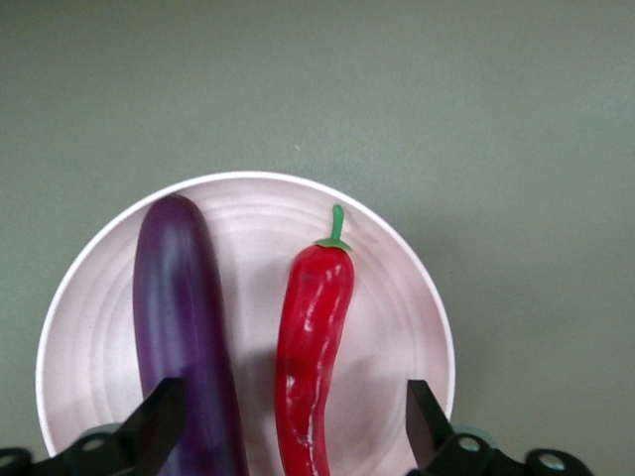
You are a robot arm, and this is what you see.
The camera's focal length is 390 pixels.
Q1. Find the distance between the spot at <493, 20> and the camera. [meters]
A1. Depth: 0.207 meters.

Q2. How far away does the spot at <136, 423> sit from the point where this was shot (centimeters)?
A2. The camera is 11.6 centimeters from the spot at <136, 423>.

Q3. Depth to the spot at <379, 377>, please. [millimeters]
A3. Its depth is about 200 millimeters.

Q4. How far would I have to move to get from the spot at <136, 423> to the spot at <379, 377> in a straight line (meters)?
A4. About 0.122 meters.

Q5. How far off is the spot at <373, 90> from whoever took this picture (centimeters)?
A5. It's about 20.5 centimeters away.

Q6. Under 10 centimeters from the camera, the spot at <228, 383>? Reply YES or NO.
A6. NO

